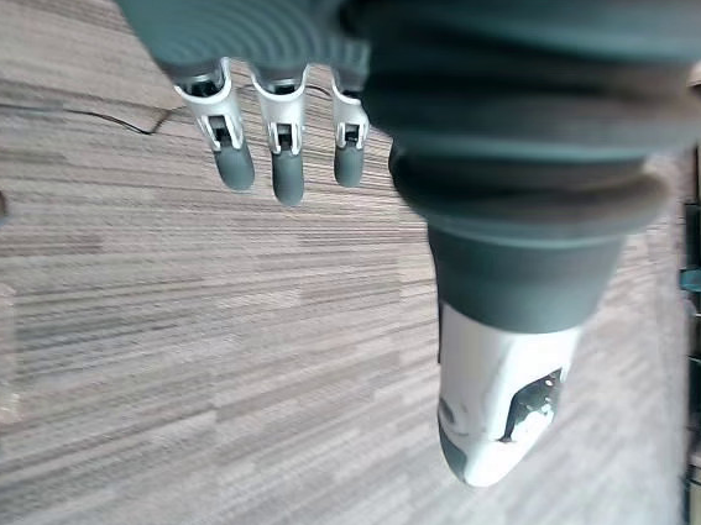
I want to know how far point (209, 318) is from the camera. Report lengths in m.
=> 0.627 metres
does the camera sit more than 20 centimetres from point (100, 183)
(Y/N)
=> Y
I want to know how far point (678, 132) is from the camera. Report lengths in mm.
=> 51 millimetres
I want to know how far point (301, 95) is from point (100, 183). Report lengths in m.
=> 0.516 metres
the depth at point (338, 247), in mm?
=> 797 millimetres
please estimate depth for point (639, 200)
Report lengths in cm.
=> 5.6 centimetres
